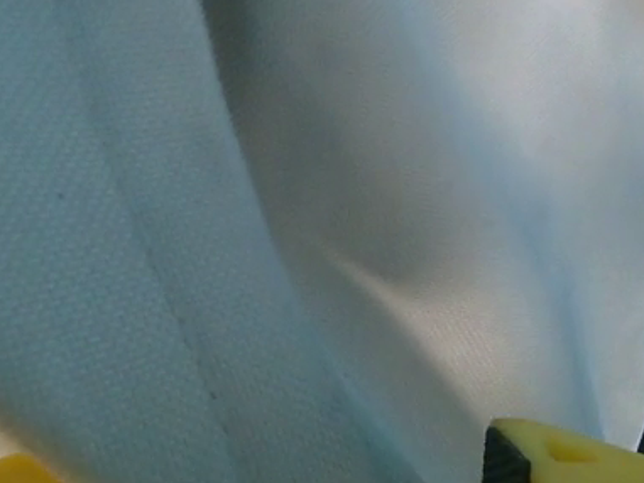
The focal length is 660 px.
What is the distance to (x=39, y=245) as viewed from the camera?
0.063 metres

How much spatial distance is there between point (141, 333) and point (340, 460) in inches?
1.08

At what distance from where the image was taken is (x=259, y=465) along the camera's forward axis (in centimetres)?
7.0

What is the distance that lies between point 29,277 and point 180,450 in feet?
0.073

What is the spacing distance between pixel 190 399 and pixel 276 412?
11 millimetres

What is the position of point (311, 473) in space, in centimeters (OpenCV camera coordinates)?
(-0.1, 2.6, 7.4)

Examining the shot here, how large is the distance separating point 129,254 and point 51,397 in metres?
0.015

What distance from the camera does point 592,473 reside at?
0.073 m

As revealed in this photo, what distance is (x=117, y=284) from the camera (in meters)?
0.066

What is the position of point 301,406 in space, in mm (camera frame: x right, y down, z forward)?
(-2, 18, 75)

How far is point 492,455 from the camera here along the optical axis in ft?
0.294

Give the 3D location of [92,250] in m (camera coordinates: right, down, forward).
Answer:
(-0.023, 0.001, 0.065)

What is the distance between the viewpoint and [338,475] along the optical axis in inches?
2.97

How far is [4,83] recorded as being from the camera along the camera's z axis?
0.064 m

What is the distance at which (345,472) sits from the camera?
0.076m

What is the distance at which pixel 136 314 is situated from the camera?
66 mm
